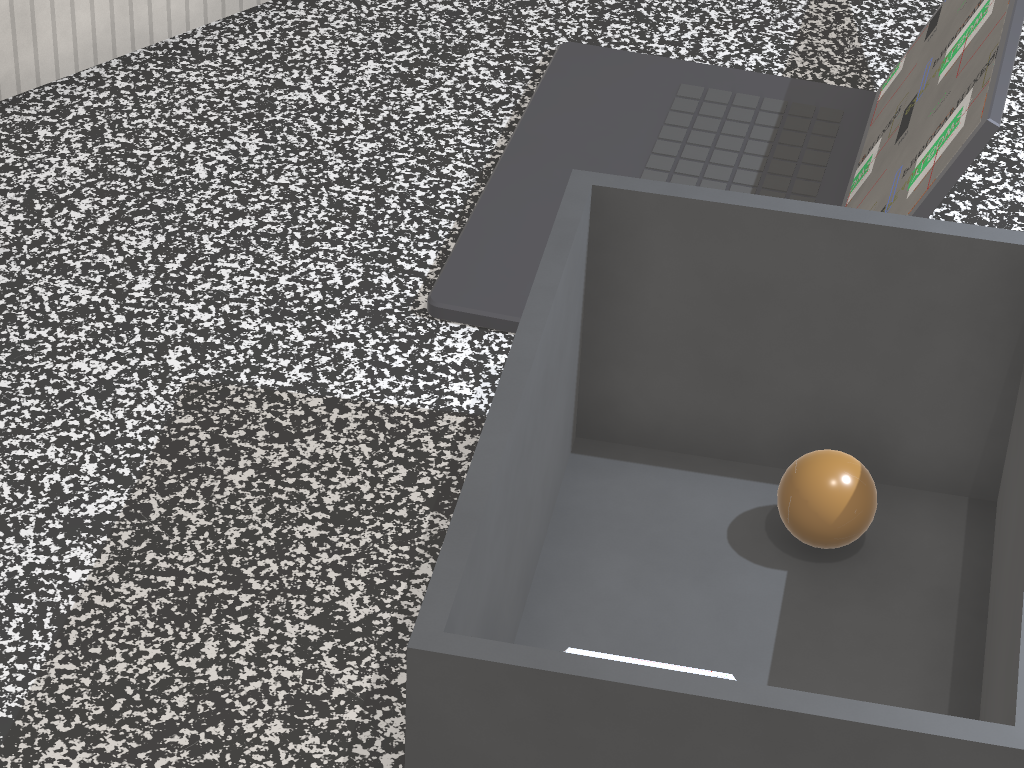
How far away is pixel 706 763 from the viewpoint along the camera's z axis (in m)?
1.07

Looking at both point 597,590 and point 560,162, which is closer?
point 597,590

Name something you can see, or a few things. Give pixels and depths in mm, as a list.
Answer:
- ball (827,499): 1350 mm

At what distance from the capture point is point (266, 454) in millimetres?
1436

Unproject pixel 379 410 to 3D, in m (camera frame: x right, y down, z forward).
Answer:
(-0.075, 0.015, 1.472)

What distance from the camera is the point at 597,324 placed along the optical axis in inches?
55.33

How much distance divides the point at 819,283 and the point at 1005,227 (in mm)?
328

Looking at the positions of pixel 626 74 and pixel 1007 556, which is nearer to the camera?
pixel 1007 556

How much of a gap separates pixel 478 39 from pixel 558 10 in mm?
73

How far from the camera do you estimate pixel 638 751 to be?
107.4 cm

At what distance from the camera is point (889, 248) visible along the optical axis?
1.34m

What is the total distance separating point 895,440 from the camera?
141.1 centimetres

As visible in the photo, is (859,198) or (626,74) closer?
(859,198)

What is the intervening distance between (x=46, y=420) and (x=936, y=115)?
0.54 m

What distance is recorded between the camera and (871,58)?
5.958 ft

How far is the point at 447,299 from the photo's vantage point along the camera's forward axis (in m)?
1.54

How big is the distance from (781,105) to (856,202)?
0.16m

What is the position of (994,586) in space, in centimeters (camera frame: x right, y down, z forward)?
(24.7, 10.3, 132.7)
